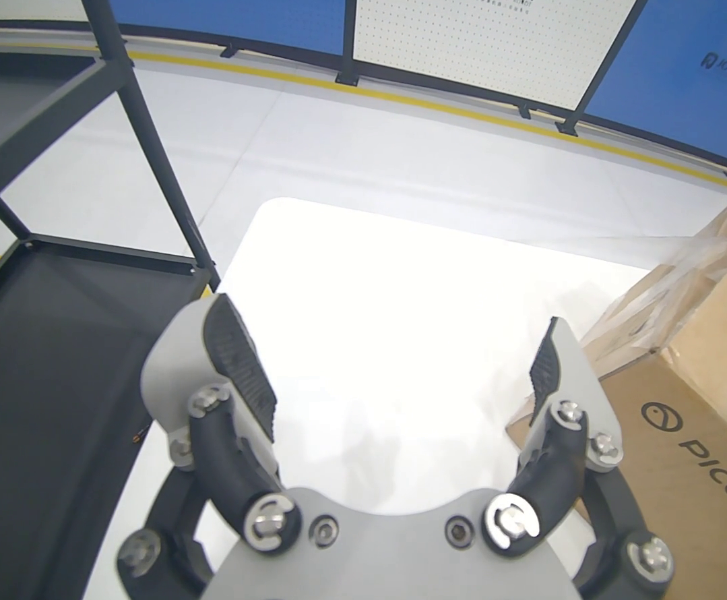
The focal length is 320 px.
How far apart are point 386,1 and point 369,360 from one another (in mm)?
2130

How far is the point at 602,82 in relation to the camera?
5.654ft

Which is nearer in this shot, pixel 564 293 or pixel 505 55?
pixel 564 293

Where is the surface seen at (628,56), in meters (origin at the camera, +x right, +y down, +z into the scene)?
(1.479, -1.381, 1.579)

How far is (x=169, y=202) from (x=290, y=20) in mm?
1925

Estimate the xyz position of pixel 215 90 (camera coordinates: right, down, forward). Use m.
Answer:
(-0.792, -1.119, 1.752)

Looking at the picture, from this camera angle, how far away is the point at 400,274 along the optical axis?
1.166 feet

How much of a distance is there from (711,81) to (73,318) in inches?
118.77

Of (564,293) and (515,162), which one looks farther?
(515,162)

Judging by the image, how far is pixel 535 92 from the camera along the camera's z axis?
6.110 feet

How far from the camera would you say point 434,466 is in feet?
0.82

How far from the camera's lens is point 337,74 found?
1993mm

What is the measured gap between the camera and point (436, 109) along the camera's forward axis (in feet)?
6.27

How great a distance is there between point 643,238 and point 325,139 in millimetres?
1670

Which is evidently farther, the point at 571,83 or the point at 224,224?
the point at 571,83

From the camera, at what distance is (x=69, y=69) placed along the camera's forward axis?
332 millimetres

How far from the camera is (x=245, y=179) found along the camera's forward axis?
138.7cm

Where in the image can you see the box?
[716,394]
